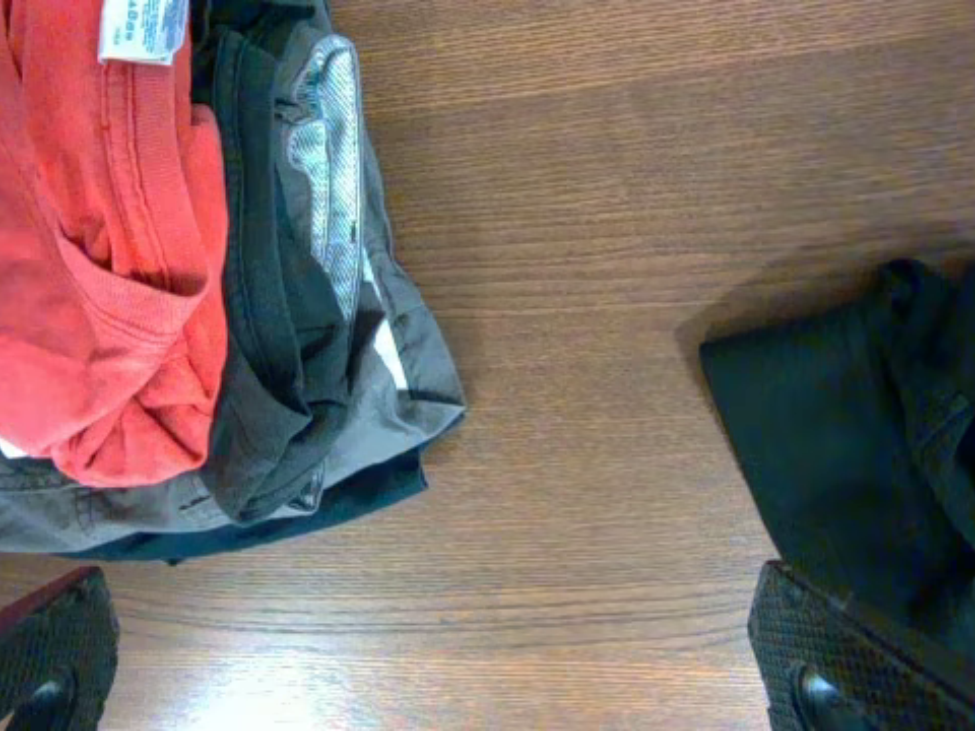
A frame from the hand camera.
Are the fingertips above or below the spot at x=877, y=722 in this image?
above
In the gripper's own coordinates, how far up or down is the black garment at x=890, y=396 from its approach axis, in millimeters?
down 65
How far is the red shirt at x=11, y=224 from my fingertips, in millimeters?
242
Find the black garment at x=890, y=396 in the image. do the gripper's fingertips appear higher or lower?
lower
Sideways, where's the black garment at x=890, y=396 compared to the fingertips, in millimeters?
right 198
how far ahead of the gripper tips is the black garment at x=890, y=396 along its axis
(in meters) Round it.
0.18
